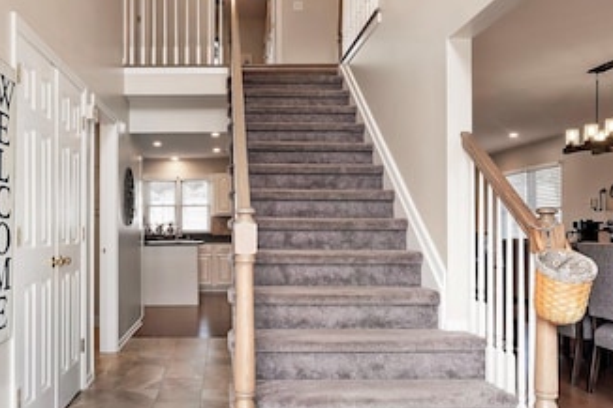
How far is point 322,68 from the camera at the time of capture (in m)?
6.27

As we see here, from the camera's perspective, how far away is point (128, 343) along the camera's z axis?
5.48 m

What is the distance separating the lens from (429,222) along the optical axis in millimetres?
3757

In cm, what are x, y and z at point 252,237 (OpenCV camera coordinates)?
(-23, 14, 243)

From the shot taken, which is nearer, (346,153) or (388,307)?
(388,307)

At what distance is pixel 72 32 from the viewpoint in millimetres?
3691

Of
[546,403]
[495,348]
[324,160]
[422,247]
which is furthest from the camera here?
[324,160]

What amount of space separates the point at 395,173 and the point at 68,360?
101 inches

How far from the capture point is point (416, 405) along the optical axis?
9.06ft

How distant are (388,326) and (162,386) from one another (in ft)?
5.58

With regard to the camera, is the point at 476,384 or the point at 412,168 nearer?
the point at 476,384

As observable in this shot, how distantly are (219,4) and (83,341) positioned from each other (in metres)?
4.03

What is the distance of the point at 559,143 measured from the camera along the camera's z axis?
10.4 meters

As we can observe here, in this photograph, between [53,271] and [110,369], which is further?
[110,369]

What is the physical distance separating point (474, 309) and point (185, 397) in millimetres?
1896

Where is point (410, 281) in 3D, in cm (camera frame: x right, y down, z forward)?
(62, 48, 381)

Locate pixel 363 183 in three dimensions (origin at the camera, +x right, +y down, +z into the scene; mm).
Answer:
(412, -154, 4672)

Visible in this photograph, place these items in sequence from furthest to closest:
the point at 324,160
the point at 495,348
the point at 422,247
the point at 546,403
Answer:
the point at 324,160 > the point at 422,247 > the point at 495,348 > the point at 546,403

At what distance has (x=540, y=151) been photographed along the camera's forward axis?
1102 centimetres

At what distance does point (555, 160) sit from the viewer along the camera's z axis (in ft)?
34.8

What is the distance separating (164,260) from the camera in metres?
7.79

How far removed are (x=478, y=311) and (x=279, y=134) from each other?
245cm

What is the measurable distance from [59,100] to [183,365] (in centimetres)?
237
